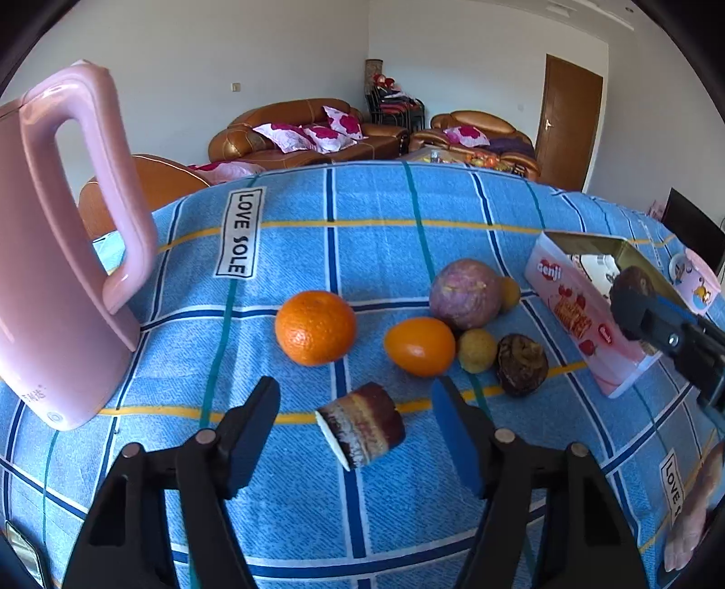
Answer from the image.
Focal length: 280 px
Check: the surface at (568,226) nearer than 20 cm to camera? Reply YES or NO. NO
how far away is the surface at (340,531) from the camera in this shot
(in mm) 93
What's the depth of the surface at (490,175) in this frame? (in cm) 26.1
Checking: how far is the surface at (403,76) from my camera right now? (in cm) 293.7
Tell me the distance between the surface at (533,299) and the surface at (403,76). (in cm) 439.4
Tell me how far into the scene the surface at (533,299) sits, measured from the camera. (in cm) 20.3
